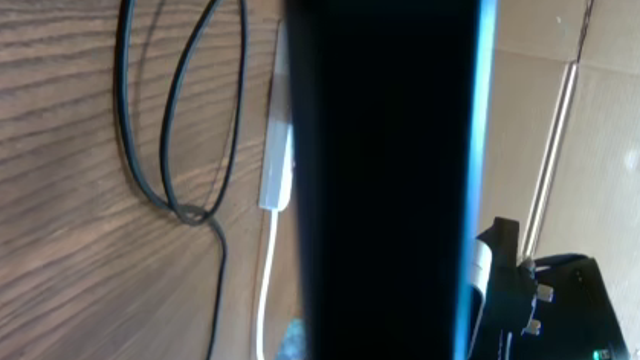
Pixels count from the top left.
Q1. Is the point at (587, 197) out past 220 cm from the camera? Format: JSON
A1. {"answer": false}

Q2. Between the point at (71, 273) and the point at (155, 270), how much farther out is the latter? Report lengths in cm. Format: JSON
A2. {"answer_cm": 8.9}

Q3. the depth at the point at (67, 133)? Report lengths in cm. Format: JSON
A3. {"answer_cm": 22.0}

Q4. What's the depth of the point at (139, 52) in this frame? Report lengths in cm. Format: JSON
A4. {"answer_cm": 26.2}

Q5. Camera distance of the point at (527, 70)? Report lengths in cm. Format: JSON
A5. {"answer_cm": 84.8}

